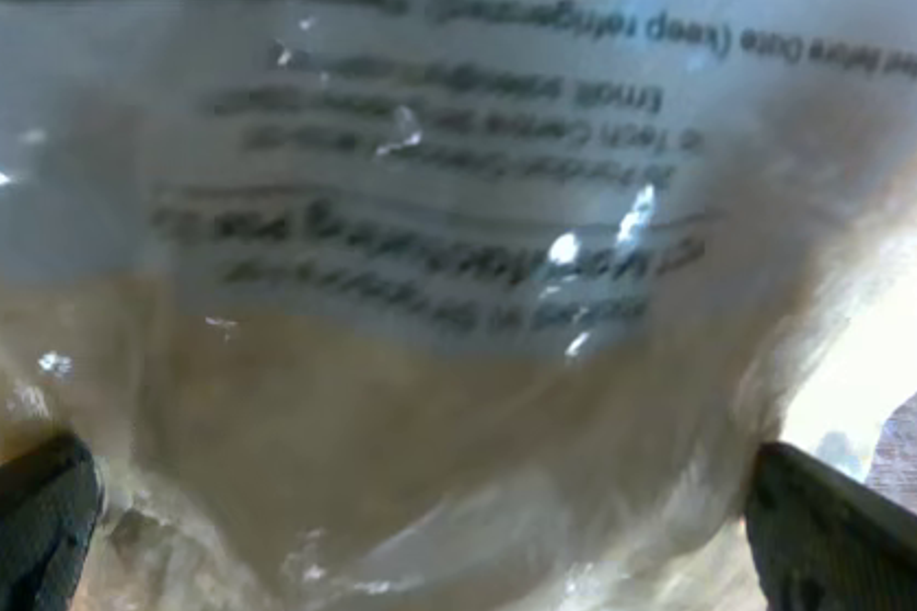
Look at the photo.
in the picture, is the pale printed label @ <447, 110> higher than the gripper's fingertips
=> yes
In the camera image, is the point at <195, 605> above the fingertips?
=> no
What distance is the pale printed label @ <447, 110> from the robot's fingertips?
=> 4.9 centimetres
